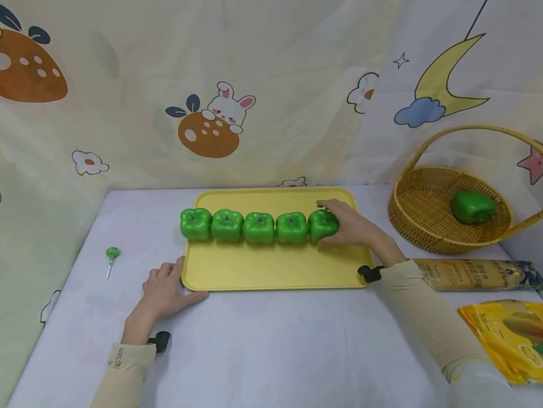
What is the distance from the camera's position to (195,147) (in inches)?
23.67

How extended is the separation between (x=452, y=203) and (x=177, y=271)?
0.715 m

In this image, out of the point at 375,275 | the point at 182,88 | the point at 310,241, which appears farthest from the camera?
the point at 310,241

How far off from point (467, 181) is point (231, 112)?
623 mm

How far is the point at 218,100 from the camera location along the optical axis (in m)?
0.494

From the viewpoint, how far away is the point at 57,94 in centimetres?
47.7

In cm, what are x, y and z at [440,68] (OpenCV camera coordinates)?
(31.1, -27.8, 49.6)

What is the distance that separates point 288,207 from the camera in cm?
67.0

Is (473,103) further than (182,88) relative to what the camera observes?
Yes

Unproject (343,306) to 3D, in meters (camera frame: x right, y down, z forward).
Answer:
(0.148, 0.235, 0.553)

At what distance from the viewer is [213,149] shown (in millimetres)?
602

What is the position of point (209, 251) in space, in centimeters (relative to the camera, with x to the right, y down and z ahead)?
(-14.8, 12.3, 62.1)

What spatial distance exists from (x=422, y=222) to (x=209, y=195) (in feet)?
1.840

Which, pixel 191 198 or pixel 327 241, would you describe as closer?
pixel 327 241

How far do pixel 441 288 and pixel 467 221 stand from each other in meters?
0.220

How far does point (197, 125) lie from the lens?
1.806ft

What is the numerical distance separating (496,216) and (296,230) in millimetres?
486

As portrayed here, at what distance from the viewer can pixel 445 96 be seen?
1.799 ft

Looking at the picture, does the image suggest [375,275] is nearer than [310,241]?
Yes

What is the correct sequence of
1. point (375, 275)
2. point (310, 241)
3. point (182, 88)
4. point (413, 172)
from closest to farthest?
point (182, 88) < point (375, 275) < point (310, 241) < point (413, 172)

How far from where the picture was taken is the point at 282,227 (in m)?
0.577

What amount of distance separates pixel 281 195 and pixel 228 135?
0.825 feet

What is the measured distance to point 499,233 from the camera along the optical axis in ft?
1.948
